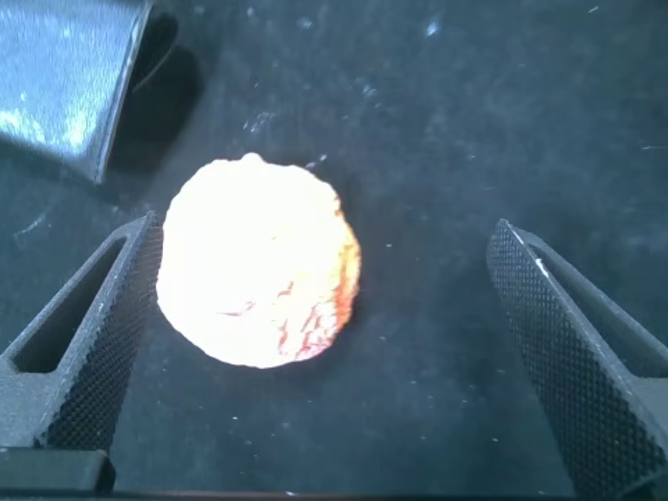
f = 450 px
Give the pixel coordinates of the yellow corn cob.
The camera can't see the yellow corn cob from here.
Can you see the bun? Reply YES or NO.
YES
